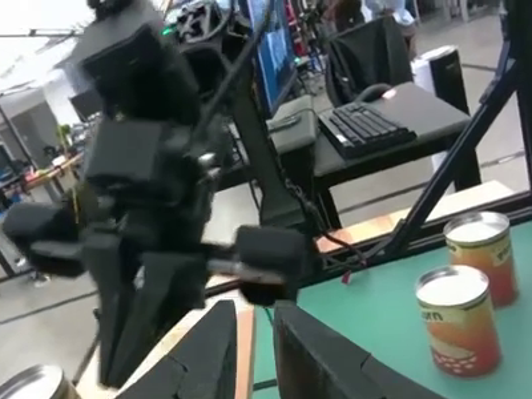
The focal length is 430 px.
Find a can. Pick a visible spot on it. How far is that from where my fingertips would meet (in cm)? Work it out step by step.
Where the fingertips would meet: at (255, 318), depth ≈ 11.0 cm
Can: at (452, 290), depth ≈ 42.8 cm
Ahead = object depth - fingertip depth = 42.8 - 11.0 = 31.8 cm
Right of the fingertips ≈ 22.7 cm
Down from the fingertips ≈ 2.8 cm
Distance = √(ahead² + right² + down²) = √(31.8² + 22.7² + 2.8²) = 39.2 cm
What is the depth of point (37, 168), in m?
4.90
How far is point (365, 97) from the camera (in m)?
1.40
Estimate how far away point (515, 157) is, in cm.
256.1
